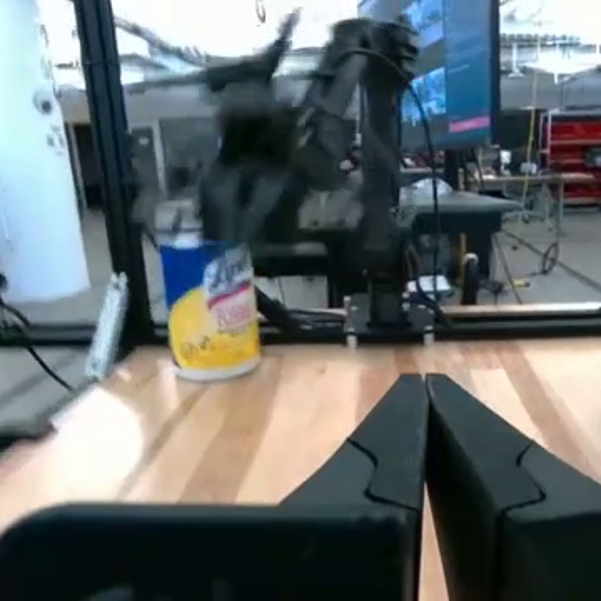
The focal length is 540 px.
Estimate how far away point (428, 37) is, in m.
1.137
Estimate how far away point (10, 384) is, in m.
2.792
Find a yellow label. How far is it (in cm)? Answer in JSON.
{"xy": [214, 341], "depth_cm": 63.4}
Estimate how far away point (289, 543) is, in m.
0.034
